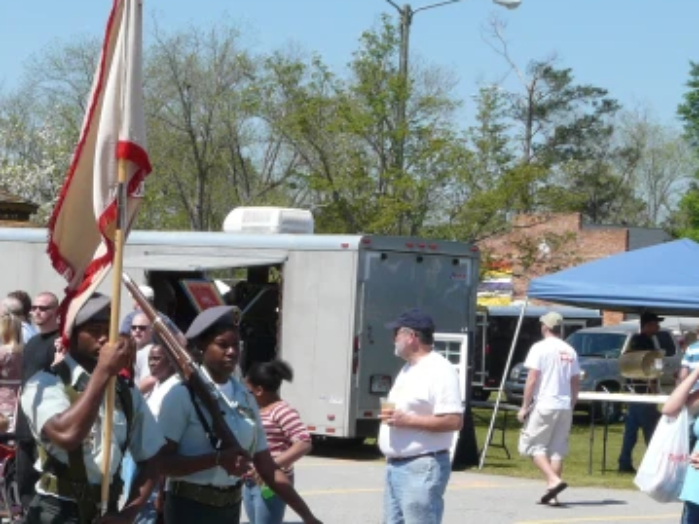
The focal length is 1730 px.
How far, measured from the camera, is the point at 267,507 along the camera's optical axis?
408 inches

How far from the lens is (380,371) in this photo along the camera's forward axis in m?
22.1

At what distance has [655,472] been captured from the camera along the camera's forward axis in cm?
954

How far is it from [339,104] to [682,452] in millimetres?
24126

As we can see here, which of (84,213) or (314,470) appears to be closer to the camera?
(84,213)

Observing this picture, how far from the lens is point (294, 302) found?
2232 cm

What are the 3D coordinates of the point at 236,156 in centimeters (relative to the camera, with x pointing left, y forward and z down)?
(302, 4648, -281)

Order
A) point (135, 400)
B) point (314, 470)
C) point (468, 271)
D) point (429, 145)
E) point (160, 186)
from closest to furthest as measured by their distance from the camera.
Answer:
1. point (135, 400)
2. point (314, 470)
3. point (468, 271)
4. point (429, 145)
5. point (160, 186)

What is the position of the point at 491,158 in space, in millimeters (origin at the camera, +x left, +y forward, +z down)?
(-2709, 33692, -1967)

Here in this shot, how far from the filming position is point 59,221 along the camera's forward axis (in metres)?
7.53

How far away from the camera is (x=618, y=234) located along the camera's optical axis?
75665mm

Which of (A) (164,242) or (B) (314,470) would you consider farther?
(A) (164,242)

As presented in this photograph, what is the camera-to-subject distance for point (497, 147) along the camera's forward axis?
33714 mm

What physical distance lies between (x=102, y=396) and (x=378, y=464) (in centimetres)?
1501

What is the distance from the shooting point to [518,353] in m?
35.4

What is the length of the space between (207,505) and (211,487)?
7 centimetres

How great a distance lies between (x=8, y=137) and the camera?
58.8 meters

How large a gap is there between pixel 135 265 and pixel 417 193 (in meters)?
10.5

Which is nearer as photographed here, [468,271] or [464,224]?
[468,271]

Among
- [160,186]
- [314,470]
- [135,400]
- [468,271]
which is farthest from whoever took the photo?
[160,186]

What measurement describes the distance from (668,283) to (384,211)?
1095 centimetres

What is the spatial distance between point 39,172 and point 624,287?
37521 millimetres

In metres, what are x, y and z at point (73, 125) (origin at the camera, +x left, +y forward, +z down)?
(8.37, 52.30, -4.14)
